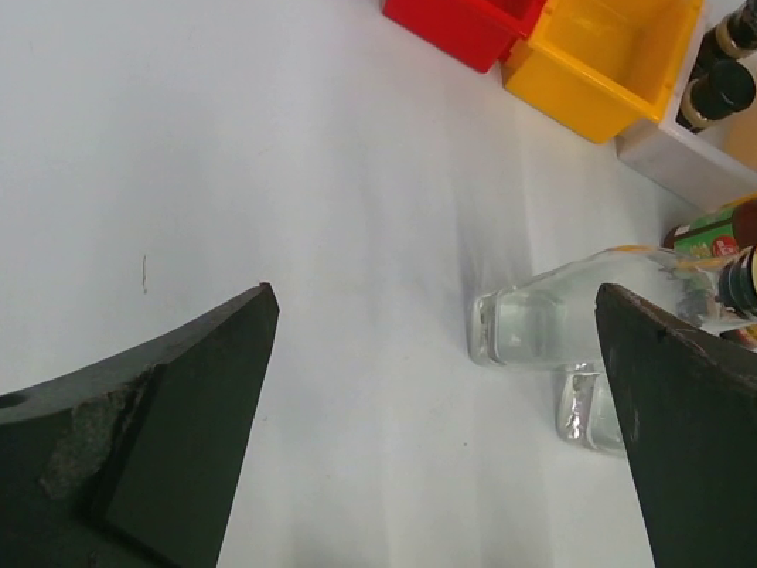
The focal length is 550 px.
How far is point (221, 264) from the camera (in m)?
0.375
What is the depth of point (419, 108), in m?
0.450
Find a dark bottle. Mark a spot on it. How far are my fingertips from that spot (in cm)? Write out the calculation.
Where the fingertips would meet: at (433, 298), depth ~ 14.9 cm
Dark bottle: at (723, 92), depth ~ 41.1 cm
Forward = object depth - fingertip depth = 41.1 - 14.9 = 26.2 cm
Right of the fingertips ~ 21.4 cm
Down from the fingertips ~ -12.2 cm
Straight-line distance = sqrt(forward**2 + right**2 + down**2) = sqrt(26.2**2 + 21.4**2 + (-12.2)**2) = 36.0 cm
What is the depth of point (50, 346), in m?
0.333
